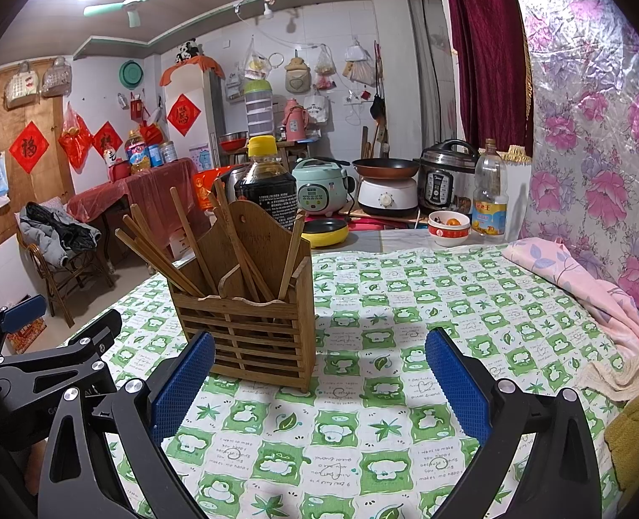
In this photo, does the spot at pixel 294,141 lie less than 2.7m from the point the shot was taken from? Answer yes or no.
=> Yes.
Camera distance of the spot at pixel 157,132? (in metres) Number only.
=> 2.23
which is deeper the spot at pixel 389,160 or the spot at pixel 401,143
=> spot at pixel 401,143
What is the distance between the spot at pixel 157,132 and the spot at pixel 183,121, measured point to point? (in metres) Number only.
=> 0.52
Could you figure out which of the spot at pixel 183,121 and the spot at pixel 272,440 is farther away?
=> spot at pixel 183,121
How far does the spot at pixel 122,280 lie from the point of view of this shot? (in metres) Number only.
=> 1.66
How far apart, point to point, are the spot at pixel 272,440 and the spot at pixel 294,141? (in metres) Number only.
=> 2.11
